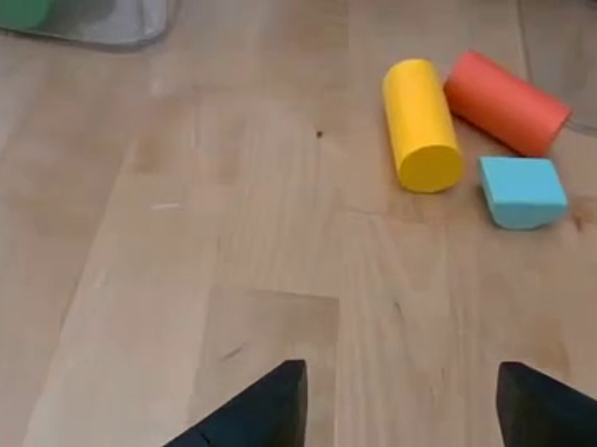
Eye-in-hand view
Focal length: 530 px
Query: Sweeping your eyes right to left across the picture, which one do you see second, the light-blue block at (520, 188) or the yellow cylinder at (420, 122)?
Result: the yellow cylinder
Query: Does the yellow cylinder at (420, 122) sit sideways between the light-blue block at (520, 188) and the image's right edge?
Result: no
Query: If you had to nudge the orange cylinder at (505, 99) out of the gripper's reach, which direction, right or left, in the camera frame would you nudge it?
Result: right
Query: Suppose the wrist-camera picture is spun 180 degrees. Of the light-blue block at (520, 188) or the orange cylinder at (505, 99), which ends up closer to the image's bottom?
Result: the orange cylinder
